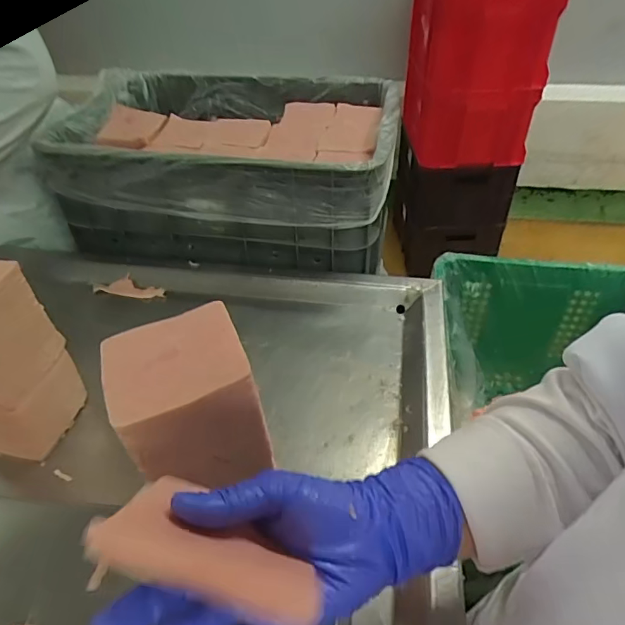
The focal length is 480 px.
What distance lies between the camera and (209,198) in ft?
2.224

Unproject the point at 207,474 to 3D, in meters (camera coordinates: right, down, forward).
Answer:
(-0.077, 0.118, 0.353)

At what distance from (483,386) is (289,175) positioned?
1.940 ft

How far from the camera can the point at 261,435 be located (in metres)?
0.362

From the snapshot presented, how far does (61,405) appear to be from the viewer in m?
0.519

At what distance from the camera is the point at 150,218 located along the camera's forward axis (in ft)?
2.395

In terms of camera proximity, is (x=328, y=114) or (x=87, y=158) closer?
(x=87, y=158)

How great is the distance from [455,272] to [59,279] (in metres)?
0.657

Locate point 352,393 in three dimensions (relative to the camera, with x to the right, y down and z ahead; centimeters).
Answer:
(4.7, 9.5, 56.9)

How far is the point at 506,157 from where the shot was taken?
72.54 inches

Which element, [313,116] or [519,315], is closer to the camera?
[313,116]

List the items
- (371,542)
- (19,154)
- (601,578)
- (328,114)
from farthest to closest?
1. (328,114)
2. (19,154)
3. (371,542)
4. (601,578)

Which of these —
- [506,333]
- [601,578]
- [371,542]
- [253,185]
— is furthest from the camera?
[506,333]

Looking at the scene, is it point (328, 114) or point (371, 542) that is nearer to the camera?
point (371, 542)

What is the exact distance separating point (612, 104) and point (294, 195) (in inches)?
90.95

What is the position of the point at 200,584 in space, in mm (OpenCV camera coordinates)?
(-41, 101, 179)

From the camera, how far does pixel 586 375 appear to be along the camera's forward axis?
0.298 meters

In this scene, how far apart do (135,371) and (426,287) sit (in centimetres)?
45.2

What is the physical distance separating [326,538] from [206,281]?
1.677 feet

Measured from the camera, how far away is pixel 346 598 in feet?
0.796

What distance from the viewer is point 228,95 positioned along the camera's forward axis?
91.3 centimetres

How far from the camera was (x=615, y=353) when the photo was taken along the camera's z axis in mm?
301

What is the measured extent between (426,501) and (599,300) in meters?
0.783
